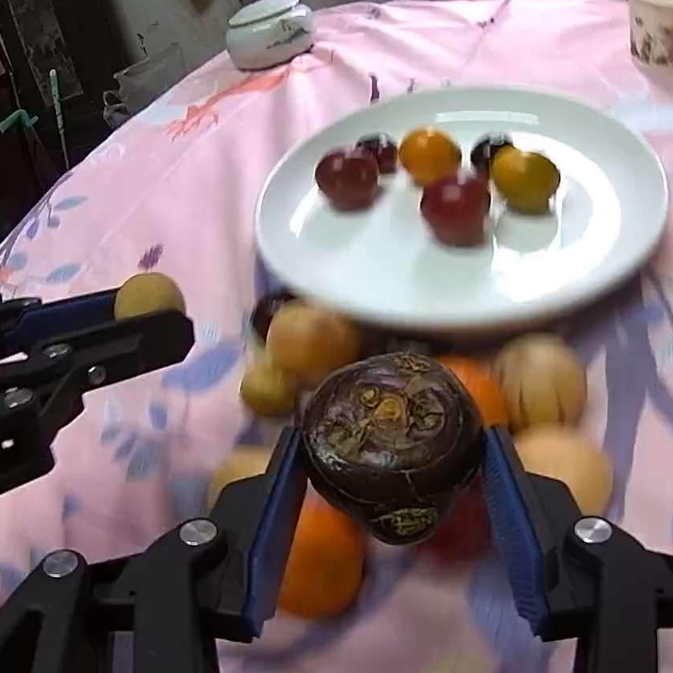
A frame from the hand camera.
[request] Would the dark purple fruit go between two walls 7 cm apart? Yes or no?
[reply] yes
